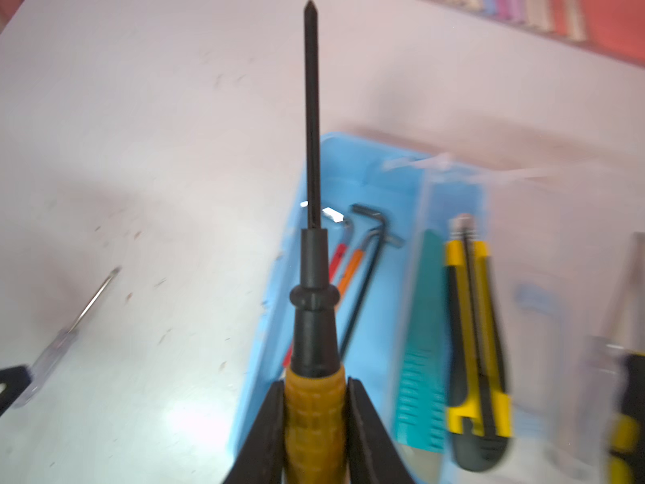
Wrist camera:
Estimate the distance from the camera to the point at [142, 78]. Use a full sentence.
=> From the lens, the point at [142, 78] is about 339 millimeters away.
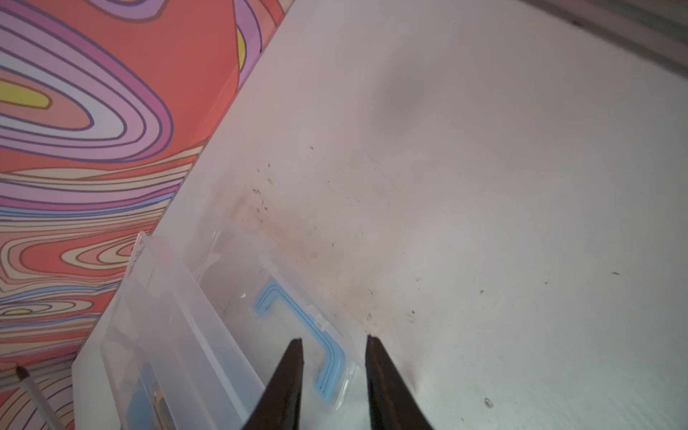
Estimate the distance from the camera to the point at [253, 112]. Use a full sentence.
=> From the lens, the point at [253, 112] is about 360 millimeters away.
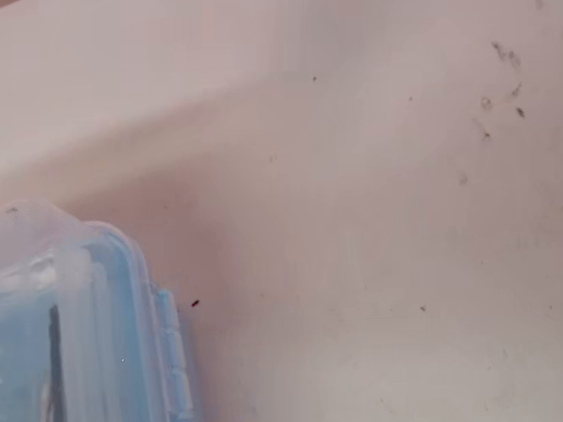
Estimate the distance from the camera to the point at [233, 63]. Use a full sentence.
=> From the lens, the point at [233, 63] is about 355 millimeters away.
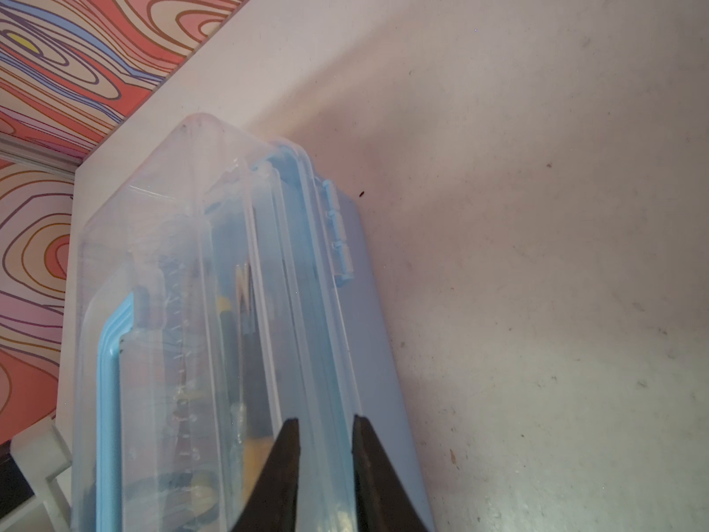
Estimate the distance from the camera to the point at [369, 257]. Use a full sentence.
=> From the lens, the point at [369, 257] is about 213 millimeters away.
